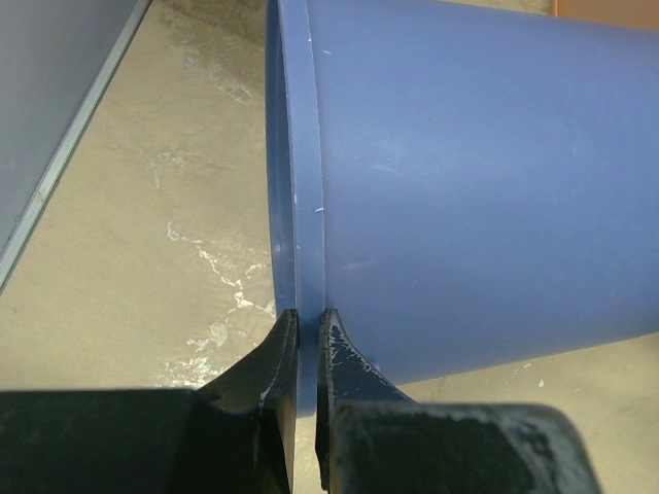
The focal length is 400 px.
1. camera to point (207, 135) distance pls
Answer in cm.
36.8 centimeters
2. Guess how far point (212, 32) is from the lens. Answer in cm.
37.7 centimeters
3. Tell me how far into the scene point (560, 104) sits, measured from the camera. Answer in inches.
5.8 inches
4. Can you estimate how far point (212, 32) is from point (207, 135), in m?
0.101 meters
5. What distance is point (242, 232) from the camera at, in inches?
14.3 inches
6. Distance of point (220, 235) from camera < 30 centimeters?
nope
